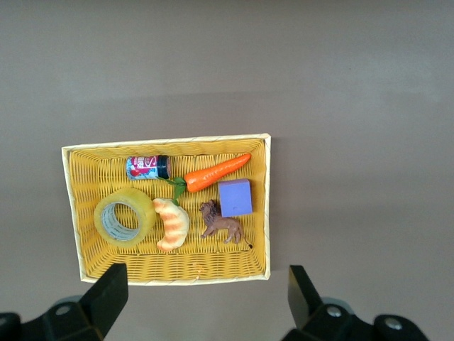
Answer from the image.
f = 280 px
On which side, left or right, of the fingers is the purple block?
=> right
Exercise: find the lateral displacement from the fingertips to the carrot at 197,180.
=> 0.047 m left
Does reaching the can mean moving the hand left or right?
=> left
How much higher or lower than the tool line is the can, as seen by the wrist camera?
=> 0.025 m up
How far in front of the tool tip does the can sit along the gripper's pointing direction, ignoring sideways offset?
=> 0.371 m
